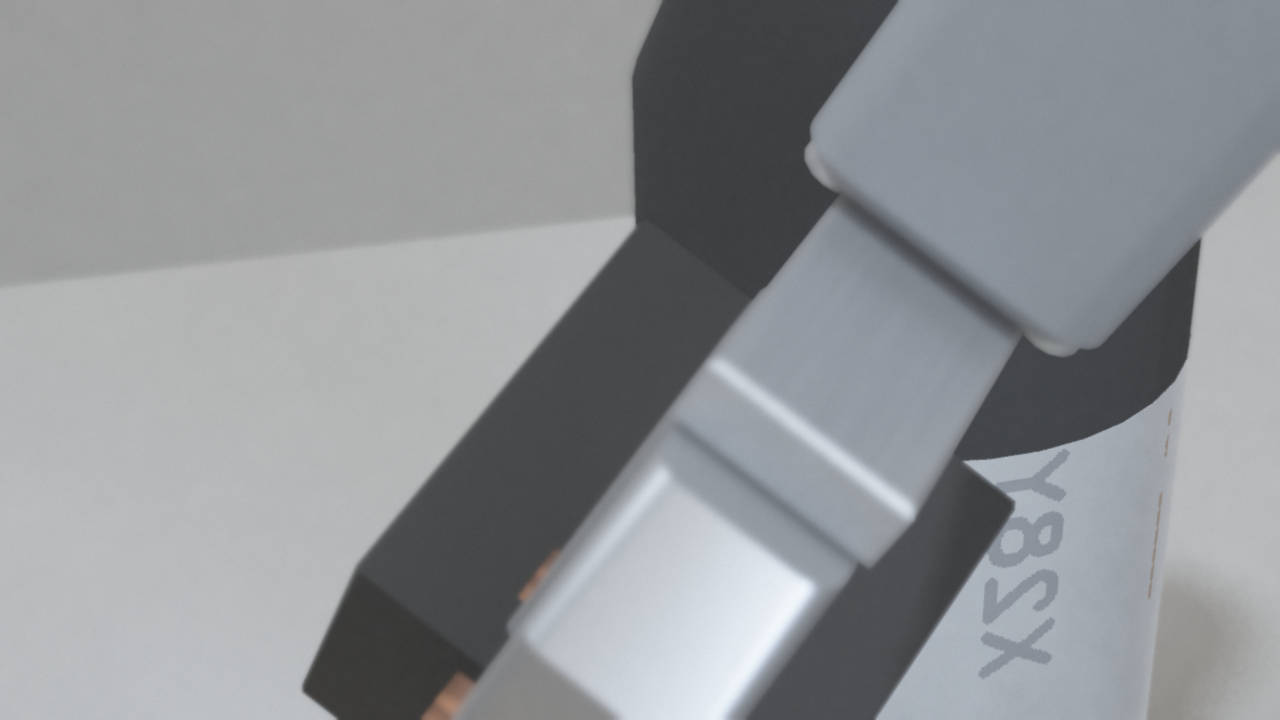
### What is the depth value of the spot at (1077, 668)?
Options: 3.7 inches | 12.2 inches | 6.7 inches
12.2 inches

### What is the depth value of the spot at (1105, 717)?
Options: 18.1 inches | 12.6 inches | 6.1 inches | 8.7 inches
12.6 inches

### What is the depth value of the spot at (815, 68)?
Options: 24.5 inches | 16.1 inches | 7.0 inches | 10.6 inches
10.6 inches

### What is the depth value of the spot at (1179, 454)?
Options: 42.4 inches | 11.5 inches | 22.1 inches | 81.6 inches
22.1 inches

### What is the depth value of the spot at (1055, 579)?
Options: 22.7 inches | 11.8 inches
11.8 inches

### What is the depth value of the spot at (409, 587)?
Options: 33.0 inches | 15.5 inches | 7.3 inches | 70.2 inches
7.3 inches

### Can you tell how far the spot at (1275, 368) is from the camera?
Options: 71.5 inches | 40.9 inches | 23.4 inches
23.4 inches

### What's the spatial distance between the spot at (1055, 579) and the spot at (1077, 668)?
0.7 inches.

